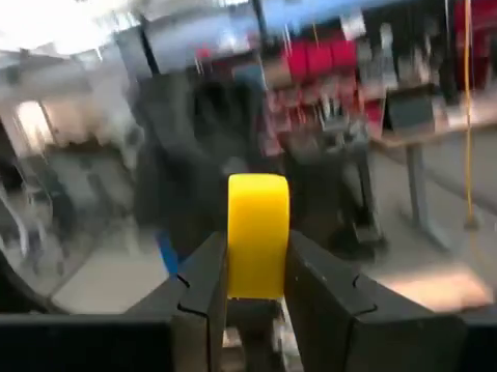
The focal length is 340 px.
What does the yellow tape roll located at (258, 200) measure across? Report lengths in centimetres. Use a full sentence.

The width across the yellow tape roll located at (258, 200) works out to 1.7 cm.

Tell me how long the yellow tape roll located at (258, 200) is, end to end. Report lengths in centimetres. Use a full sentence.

The true length of the yellow tape roll located at (258, 200), not its pixel size, is 3.7 cm.

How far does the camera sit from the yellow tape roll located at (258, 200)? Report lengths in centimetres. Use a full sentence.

The camera is separated from the yellow tape roll located at (258, 200) by 9.9 cm.

